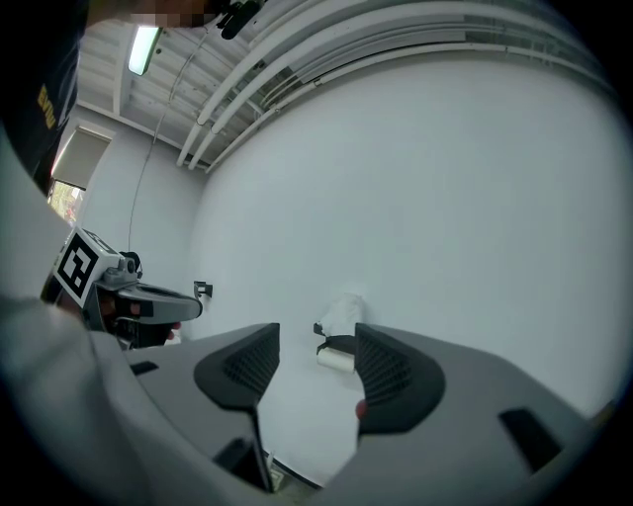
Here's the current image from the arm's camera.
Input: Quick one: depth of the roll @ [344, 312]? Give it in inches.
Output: Approximately 14.4 inches.
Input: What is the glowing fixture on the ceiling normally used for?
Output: It is used to light up the room.
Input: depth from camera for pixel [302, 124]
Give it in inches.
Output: Approximately 30.2 inches.
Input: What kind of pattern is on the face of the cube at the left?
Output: A black-and-white square marker pattern
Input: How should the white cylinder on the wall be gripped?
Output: Gently, around its sides
